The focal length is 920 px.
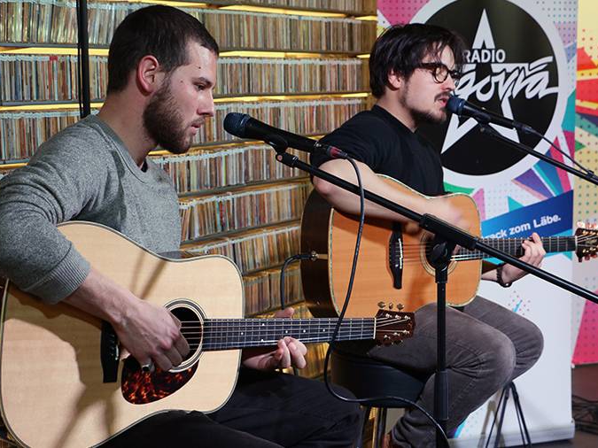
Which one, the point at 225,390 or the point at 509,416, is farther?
the point at 509,416

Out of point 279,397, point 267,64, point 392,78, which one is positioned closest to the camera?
point 279,397

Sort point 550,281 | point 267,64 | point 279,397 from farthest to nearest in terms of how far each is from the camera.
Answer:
point 267,64 → point 279,397 → point 550,281

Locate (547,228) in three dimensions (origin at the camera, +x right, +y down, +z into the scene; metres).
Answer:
(1.03, 0.02, 3.80)

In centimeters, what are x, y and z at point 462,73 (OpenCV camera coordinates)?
(63, -58, 358)

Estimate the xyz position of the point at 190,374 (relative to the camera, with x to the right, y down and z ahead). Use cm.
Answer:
(-26, 36, 221)

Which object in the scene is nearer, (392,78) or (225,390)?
(225,390)

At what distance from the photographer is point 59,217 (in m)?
2.01

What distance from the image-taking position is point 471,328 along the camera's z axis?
9.67 feet

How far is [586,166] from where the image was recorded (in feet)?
17.1

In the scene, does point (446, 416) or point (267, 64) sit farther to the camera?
point (267, 64)

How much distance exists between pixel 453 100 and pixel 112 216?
1080mm

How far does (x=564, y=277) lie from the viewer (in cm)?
378

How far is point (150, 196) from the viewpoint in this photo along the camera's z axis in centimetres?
231

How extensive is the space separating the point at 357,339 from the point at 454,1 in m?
1.68

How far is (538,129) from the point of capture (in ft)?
12.3

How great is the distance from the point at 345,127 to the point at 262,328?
1.06 m

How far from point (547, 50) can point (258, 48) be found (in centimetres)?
119

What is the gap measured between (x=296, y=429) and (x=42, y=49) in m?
1.45

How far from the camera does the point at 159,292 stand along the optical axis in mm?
2148

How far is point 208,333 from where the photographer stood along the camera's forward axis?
2231 mm

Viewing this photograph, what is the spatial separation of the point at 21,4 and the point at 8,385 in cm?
133

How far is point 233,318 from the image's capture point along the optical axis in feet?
7.54
